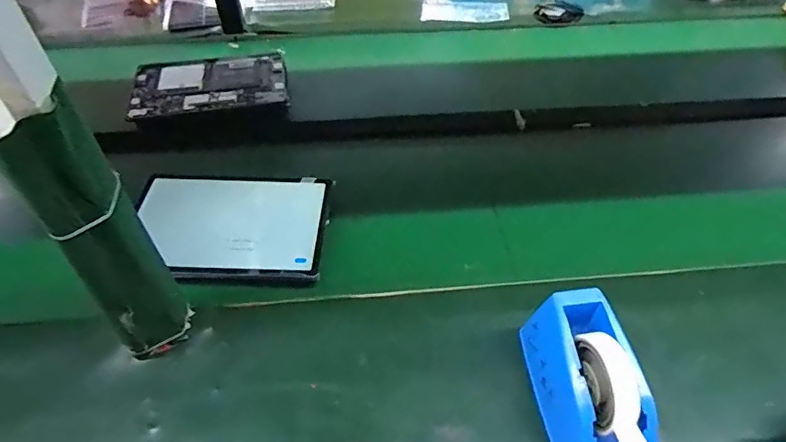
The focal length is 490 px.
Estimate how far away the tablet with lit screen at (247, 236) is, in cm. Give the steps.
Opposite edges: (137, 214), (327, 218)
Actual size ≈ 24.7 cm
Apparent size = √((327 − 137)² + (218 − 214)²) = 190 px
Distance = focal length × actual size / apparent size = 490 × 24.7 / 190 = 63.7 cm
